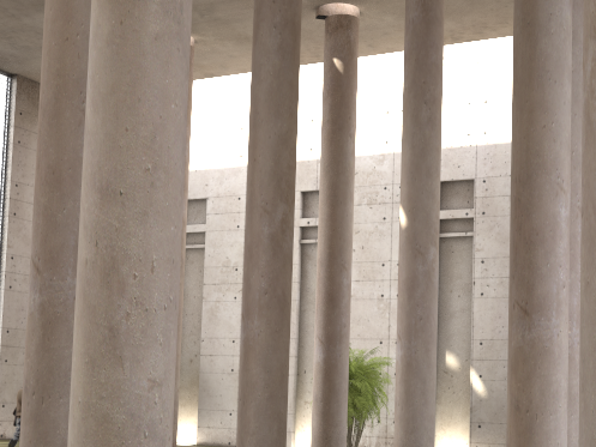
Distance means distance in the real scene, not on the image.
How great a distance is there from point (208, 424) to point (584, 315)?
75.4 ft

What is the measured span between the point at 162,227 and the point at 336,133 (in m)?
16.6

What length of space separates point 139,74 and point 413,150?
545 inches

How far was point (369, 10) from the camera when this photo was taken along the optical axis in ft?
82.4

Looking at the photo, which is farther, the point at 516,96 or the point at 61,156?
the point at 516,96

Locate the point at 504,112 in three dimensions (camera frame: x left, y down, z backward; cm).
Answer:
(-533, -287, -2803)

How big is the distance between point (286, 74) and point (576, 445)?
24.0ft

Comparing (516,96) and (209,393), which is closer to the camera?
(516,96)

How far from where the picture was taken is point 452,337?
2786 centimetres

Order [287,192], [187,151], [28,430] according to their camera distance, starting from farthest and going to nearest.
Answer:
[187,151] > [287,192] > [28,430]

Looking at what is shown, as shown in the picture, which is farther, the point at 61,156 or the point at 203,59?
the point at 203,59

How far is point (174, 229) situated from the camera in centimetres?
815

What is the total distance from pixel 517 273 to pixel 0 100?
20.0m

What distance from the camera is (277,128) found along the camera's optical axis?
56.5ft

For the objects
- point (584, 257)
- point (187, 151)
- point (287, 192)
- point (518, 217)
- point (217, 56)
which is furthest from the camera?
point (217, 56)

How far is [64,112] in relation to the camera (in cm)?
1152

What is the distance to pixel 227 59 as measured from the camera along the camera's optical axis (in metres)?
29.0

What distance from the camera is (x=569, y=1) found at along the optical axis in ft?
49.5

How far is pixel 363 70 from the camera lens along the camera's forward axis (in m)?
30.4

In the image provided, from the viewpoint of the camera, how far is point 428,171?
70.2 feet

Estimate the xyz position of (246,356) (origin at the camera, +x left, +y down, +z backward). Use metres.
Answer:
(0.82, 2.11, -16.72)

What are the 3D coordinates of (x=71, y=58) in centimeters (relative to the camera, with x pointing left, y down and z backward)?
(246, -179, -1162)

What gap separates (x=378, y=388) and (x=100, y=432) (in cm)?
2124
